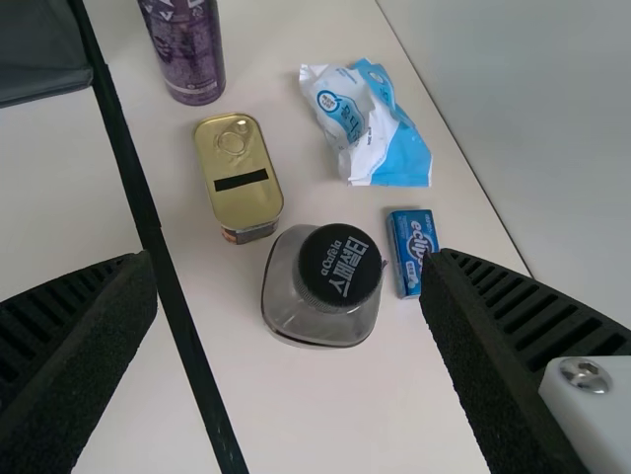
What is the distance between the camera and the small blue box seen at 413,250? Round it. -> 34 centimetres
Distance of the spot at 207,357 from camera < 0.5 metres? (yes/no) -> yes
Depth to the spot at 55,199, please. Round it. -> 33 centimetres
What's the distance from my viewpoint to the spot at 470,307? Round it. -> 9 centimetres
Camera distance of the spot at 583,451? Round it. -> 5 centimetres
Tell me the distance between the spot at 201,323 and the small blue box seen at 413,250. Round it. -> 19 centimetres
